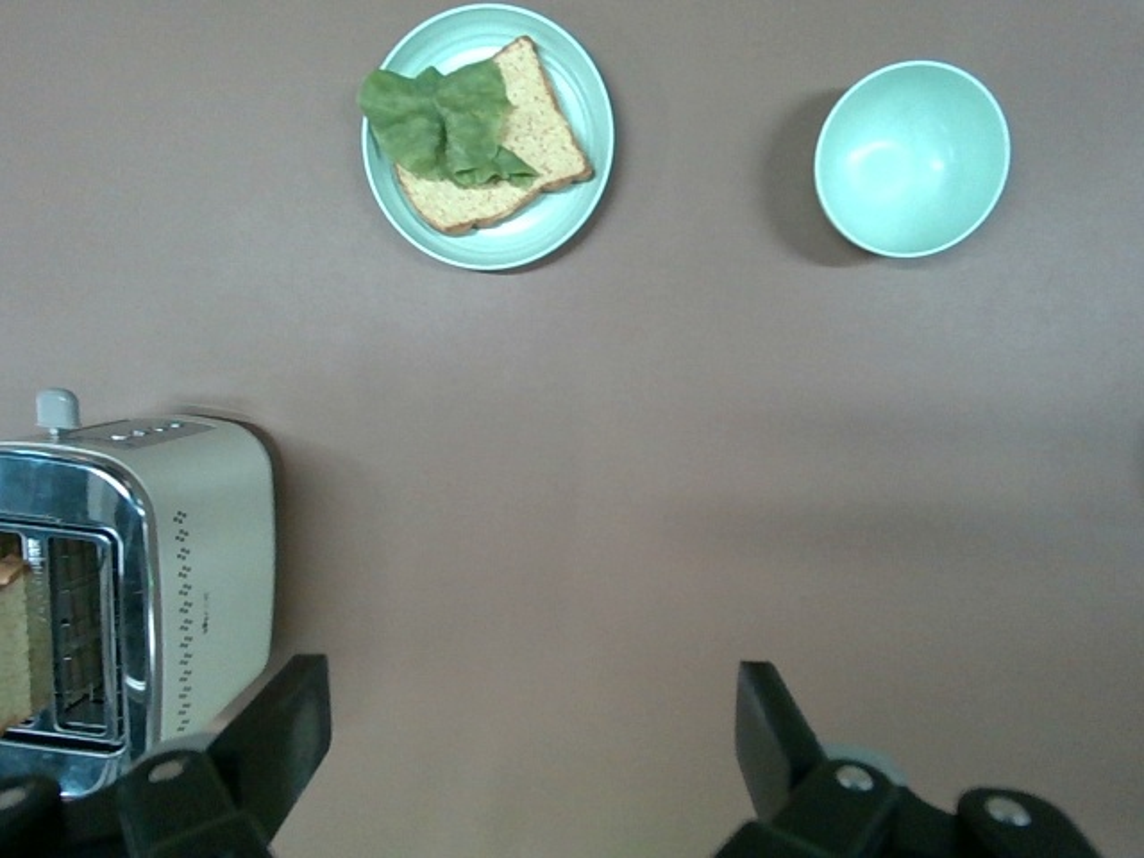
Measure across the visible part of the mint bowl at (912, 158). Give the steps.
Physical span: about 13.9 cm
Edge pixels: (912, 61), (912, 258)
Span in the image = 258 - 61 = 197 px
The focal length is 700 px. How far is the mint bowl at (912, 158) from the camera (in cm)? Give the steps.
Distance = focal length * physical span / span in the image = 700 * 13.9 / 197 = 49.4 cm
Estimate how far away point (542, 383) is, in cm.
59.0
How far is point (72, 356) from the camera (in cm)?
61.7
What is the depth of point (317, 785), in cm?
66.8
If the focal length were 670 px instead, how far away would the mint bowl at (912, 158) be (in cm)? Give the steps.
Distance = focal length * physical span / span in the image = 670 * 13.9 / 197 = 47.3 cm
